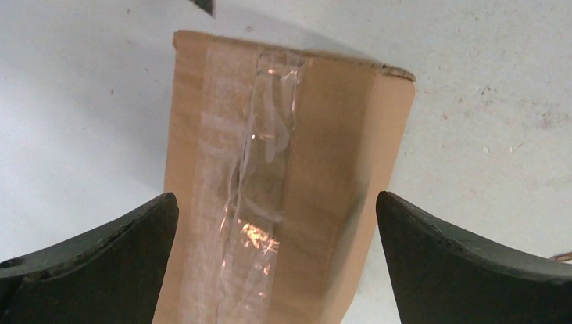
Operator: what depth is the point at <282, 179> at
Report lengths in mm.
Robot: about 143 mm
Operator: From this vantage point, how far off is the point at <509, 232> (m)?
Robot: about 0.222 m
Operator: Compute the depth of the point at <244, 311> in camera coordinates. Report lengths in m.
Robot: about 0.165 m
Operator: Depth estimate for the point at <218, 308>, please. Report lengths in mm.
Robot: about 172 mm
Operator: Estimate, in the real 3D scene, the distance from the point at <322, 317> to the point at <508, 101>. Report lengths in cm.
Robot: about 17.1 cm
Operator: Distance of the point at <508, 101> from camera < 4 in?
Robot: no
